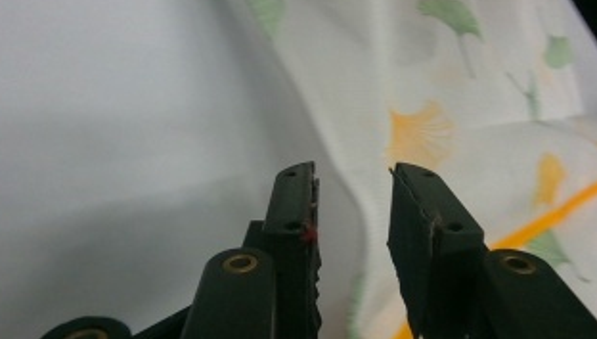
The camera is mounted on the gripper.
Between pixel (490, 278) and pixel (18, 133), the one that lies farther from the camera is pixel (18, 133).
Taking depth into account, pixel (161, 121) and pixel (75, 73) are 0.03 metres apart.
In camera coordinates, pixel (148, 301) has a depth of 0.13 metres.
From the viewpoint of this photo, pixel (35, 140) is 0.13 metres away.
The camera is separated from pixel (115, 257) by 0.13 metres.
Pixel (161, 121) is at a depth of 0.16 metres.
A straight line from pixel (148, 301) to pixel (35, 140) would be 0.06 metres long.
